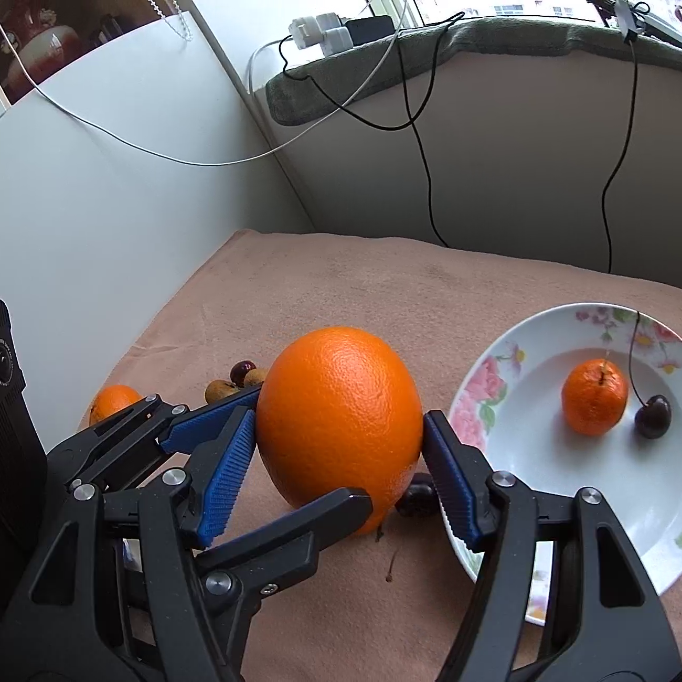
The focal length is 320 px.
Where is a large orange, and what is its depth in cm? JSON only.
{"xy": [339, 417], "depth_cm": 9.3}
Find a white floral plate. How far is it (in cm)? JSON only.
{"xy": [494, 422], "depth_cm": 15.5}
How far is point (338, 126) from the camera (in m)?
0.378
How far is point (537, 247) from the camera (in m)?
0.344
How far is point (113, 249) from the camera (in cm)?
33.5
